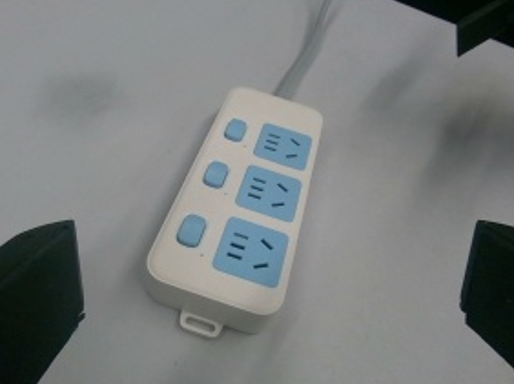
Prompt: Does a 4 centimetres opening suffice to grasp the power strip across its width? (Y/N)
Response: N

